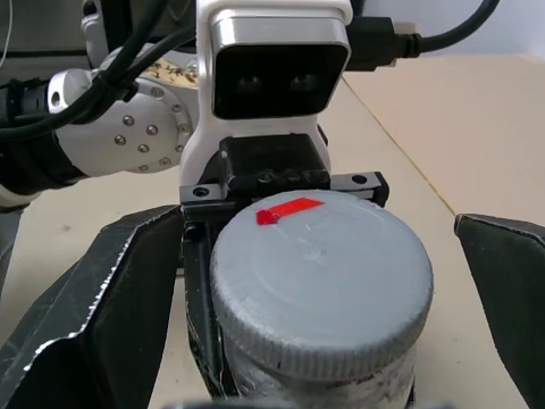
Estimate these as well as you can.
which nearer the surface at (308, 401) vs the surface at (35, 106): the surface at (308, 401)
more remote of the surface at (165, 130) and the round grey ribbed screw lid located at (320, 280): the surface at (165, 130)
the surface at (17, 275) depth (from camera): 13.2in
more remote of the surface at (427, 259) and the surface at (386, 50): the surface at (386, 50)
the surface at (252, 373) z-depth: 3.4in
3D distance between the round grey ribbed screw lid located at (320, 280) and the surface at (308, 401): 0.9in
